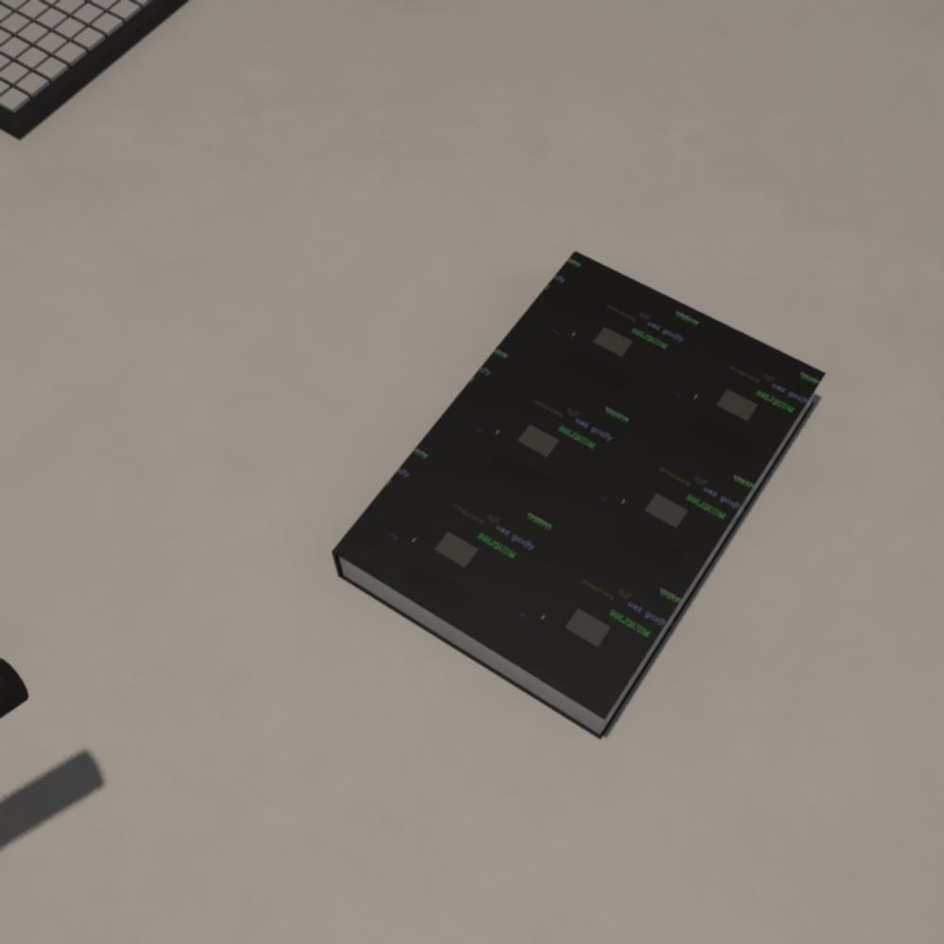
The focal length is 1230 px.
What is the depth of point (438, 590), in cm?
64.5
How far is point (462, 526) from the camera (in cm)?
66.4
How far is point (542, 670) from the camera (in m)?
0.621
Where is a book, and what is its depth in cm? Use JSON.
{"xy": [580, 488], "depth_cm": 67.5}
